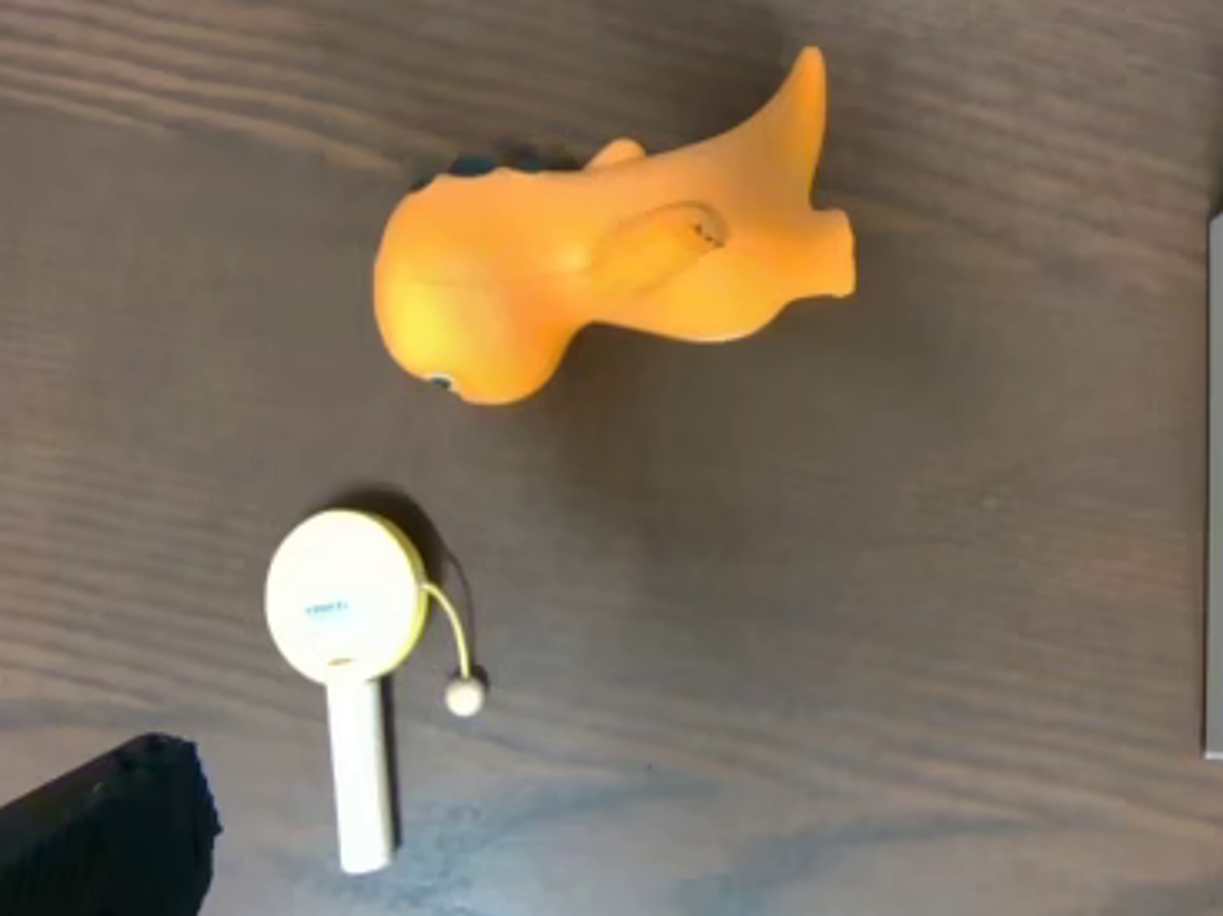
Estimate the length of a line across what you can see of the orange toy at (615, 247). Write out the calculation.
Real span ≈ 13.0 cm
Endpoints: (383, 329), (812, 179)
Span in pixels = √((812 − 383)² + (329 − 179)²) = 454 px
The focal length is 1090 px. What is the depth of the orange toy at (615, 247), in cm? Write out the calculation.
Depth = focal length × real span / span in pixels = 1090 × 13.0 / 454 = 31.2 cm
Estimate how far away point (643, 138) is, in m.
0.375
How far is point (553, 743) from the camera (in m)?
0.330
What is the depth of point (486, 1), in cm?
38.1
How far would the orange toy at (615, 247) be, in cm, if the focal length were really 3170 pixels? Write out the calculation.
Depth = focal length × real span / span in pixels = 3170 × 13.0 / 454 = 90.8 cm
